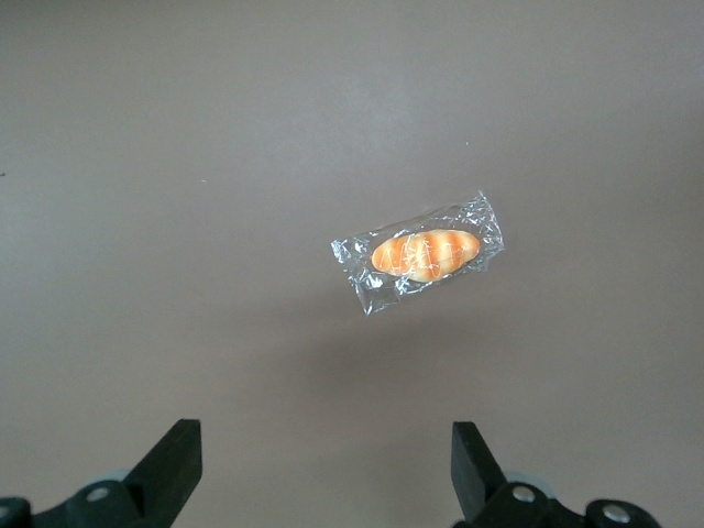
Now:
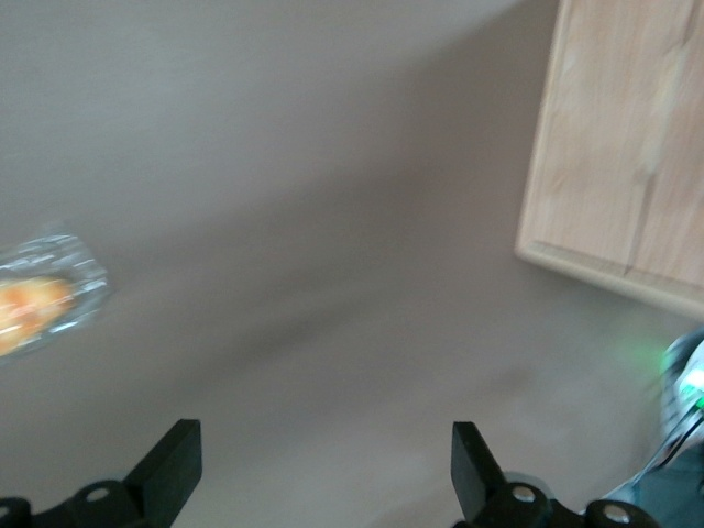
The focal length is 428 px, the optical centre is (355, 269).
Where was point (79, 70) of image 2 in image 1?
[524, 85]
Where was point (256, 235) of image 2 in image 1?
[621, 220]
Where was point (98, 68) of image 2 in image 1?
[536, 84]
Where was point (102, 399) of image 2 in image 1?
[479, 332]
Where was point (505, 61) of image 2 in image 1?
out of view
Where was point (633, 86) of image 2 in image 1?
out of view
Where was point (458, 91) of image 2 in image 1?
out of view
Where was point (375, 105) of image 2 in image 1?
out of view
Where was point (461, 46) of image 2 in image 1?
out of view
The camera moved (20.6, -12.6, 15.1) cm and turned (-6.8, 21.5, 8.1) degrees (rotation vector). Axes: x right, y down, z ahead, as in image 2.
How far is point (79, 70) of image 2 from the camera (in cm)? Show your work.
Same point in image 1: (524, 85)
Lens distortion: small
Without the rotation = (524, 85) rotated by (6.8, -21.5, -8.1) degrees = (330, 24)
Disparity in x = 330 - 79 = 251 px
Pixels from centre = 330 - 355 = -25 px
Depth = (focal length * move right - pixels from centre * move ahead) / disparity = (428 * 20.6 - (-25) * 15.1) / 251 = (8816.8 - (-377.5)) / 251 = 9194.3 / 251 = 36.6 cm
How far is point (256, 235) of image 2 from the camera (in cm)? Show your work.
Same point in image 1: (621, 220)
Lens distortion: small
Without the rotation = (621, 220) rotated by (6.8, -21.5, -8.1) degrees = (426, 155)
Disparity in x = 426 - 256 = 170 px
Pixels from centre = 426 - 355 = 71 px
Depth = (focal length * move right - pixels from centre * move ahead) / disparity = (428 * 20.6 - 71 * 15.1) / 170 = (8816.8 - 1072.1) / 170 = 7744.7 / 170 = 45.6 cm
